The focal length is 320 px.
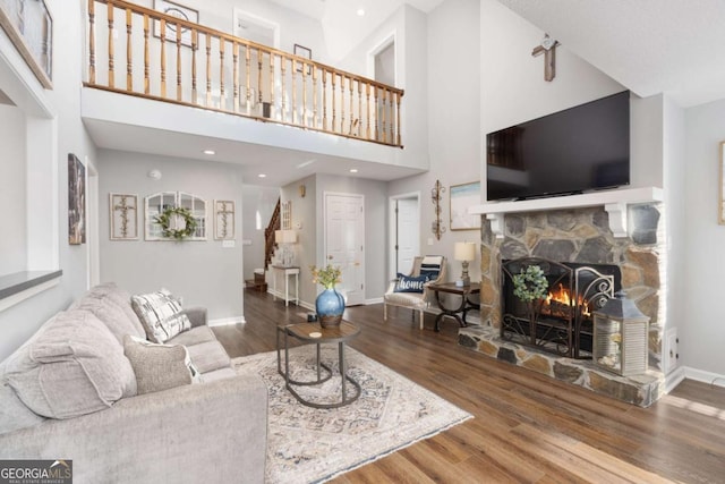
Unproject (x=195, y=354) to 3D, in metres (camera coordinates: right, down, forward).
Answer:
(-1.18, 0.80, 2.30)

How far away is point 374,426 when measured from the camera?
2.18 m

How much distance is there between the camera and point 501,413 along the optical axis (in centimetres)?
235

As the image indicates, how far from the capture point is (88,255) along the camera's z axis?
3264 mm

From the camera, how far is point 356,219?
615 cm

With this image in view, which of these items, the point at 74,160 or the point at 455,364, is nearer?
the point at 74,160

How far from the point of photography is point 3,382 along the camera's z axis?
1.06m

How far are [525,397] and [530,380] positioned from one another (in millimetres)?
371

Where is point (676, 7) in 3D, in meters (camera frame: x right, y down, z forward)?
(1.69, -1.26, 1.74)

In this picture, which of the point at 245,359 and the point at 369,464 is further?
the point at 245,359

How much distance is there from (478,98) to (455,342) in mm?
3438

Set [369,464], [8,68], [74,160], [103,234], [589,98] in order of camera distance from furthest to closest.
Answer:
[103,234], [589,98], [74,160], [369,464], [8,68]

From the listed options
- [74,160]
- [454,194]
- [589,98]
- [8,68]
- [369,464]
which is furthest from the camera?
[454,194]

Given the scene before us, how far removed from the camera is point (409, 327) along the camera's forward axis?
468cm

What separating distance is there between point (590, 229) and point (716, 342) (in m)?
1.38

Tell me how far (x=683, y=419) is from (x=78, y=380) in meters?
3.50

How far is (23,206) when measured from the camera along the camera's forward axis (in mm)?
1935

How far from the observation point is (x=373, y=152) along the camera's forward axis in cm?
482

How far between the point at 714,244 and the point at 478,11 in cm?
411

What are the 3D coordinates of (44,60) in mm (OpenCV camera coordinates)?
(-1841, -1050, 1880)

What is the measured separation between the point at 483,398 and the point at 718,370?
7.02 ft

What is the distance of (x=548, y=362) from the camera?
2.97 meters

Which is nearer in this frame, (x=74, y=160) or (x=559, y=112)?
(x=74, y=160)
